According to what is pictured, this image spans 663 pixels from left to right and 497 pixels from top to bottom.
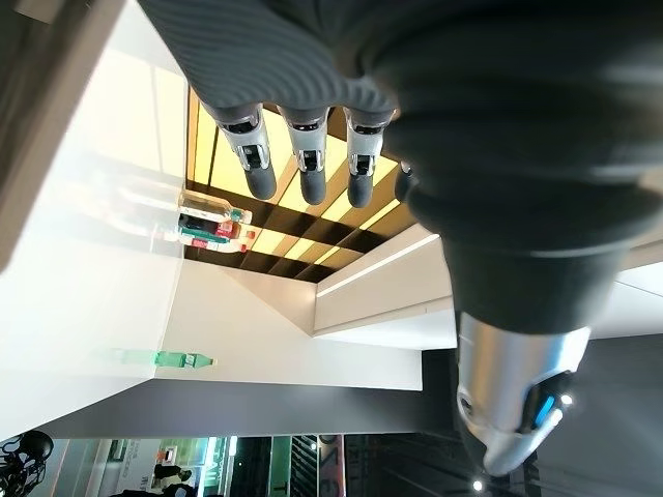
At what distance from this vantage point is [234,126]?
0.409 feet

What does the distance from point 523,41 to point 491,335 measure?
0.203 ft

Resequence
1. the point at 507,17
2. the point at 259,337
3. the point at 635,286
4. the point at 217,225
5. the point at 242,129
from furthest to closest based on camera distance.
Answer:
the point at 259,337, the point at 217,225, the point at 635,286, the point at 242,129, the point at 507,17

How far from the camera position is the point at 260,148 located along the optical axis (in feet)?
0.469

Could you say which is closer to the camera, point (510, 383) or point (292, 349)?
point (510, 383)

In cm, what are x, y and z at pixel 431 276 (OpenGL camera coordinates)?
(24.8, -2.7, -86.9)

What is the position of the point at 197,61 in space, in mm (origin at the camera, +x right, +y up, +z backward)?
(-35, 50, -80)

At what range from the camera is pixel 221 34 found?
72 mm

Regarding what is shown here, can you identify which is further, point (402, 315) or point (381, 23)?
point (402, 315)

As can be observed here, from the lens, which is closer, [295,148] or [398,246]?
[295,148]

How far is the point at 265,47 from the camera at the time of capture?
7.4cm

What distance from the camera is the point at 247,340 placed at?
4.500 feet

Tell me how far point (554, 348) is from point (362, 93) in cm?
8.2

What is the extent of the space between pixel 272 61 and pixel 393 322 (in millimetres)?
986

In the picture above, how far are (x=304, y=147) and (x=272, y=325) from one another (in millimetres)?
1353

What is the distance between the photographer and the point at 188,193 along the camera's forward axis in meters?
0.851

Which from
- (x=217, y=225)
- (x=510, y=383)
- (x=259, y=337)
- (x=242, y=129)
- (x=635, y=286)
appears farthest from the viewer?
(x=259, y=337)

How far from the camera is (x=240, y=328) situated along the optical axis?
1.378m

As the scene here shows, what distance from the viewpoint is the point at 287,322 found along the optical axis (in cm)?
147.4

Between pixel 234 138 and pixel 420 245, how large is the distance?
0.849 meters

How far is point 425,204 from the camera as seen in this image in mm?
72

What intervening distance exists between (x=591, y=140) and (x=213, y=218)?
89.3 cm

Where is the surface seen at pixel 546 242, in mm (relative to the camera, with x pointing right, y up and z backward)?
(39, 5, -61)
